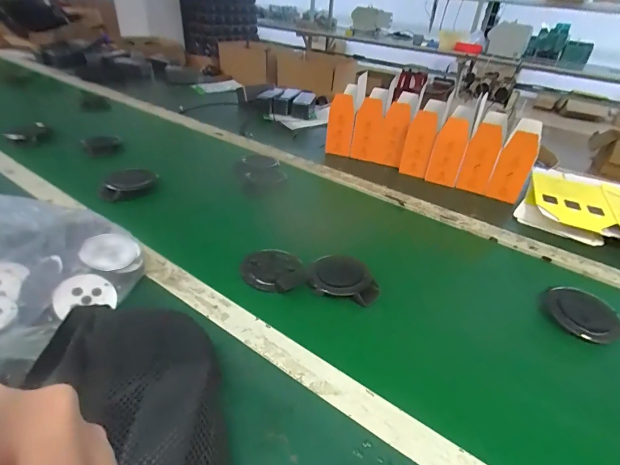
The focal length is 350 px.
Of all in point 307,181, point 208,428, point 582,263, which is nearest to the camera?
point 208,428

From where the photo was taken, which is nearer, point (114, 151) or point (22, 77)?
point (114, 151)

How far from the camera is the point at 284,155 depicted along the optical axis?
85.7 centimetres

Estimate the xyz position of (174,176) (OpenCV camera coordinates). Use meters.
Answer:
(-0.309, -0.128, 0.801)

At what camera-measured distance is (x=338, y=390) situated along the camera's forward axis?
364 mm

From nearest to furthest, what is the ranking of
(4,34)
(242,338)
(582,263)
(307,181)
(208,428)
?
(208,428) → (242,338) → (582,263) → (307,181) → (4,34)

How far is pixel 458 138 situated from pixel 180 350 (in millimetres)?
649

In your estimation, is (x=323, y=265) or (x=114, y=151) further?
(x=114, y=151)

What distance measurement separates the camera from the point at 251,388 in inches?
13.99

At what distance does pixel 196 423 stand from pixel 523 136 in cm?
69.4

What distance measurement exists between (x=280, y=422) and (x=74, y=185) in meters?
0.754

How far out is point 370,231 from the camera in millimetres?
731

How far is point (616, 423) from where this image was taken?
45.5cm

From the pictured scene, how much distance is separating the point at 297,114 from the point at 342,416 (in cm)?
89.8

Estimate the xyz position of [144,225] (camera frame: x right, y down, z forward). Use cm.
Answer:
(-39.1, -1.5, 83.1)

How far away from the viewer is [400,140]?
77.4cm

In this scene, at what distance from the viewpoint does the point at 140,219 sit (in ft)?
2.707

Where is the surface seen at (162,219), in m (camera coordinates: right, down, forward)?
(-0.345, -0.031, 0.826)

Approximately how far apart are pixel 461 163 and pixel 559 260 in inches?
10.24

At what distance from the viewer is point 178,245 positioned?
0.854 meters

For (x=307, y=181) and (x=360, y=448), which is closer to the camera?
(x=360, y=448)

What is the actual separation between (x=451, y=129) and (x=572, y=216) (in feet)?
0.890

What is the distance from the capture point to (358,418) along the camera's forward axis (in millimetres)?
343
